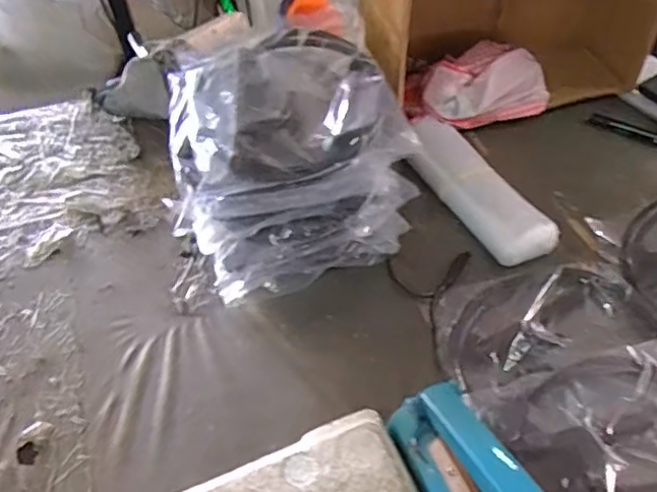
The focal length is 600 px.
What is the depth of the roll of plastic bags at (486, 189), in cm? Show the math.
Edge pixels: (410, 120), (551, 253)
Physical span ≈ 26.1 cm
Span in pixels = √((551 − 410)² + (253 − 120)²) = 194 px
Depth = focal length × physical span ÷ span in pixels = 600 × 26.1 ÷ 194 = 80.7 cm
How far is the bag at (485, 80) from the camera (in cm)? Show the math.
Edge pixels: (404, 106), (544, 76)
Physical span ≈ 22.3 cm
Span in pixels = √((544 − 404)² + (106 − 76)²) = 143 px
Depth = focal length × physical span ÷ span in pixels = 600 × 22.3 ÷ 143 = 93.6 cm
